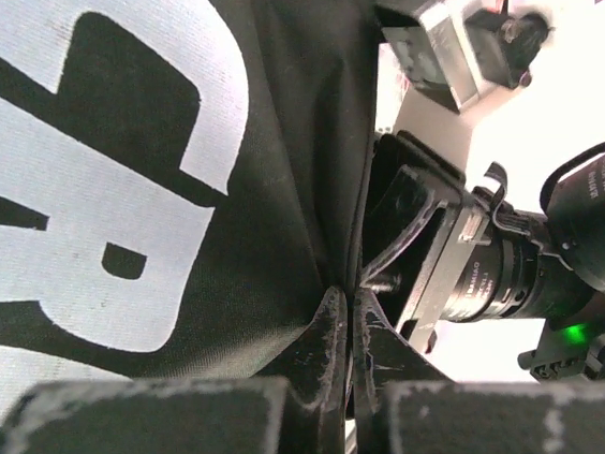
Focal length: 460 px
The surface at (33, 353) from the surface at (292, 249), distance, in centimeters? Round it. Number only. 8
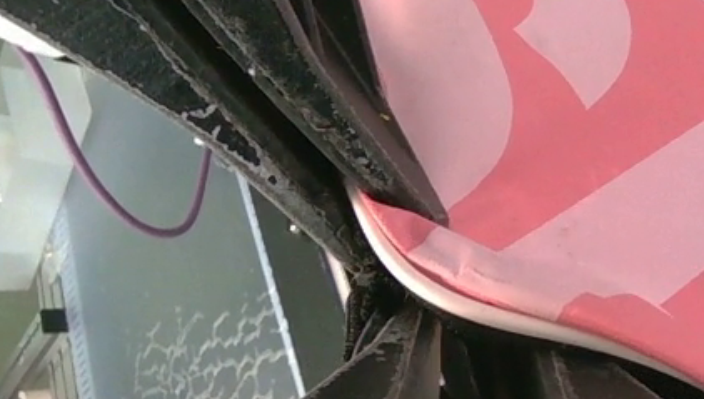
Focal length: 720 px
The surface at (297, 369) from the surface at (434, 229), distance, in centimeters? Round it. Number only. 40
